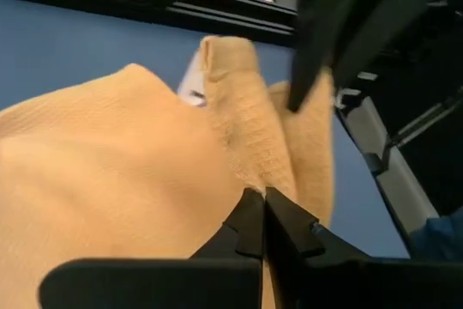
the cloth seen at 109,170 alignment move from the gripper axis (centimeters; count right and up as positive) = -10.2, -2.1
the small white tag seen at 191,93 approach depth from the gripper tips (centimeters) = 17.3
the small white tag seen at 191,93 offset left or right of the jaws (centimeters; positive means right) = -5.3
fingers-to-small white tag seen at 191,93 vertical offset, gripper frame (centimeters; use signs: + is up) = 2.1
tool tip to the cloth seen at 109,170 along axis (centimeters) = 8.7
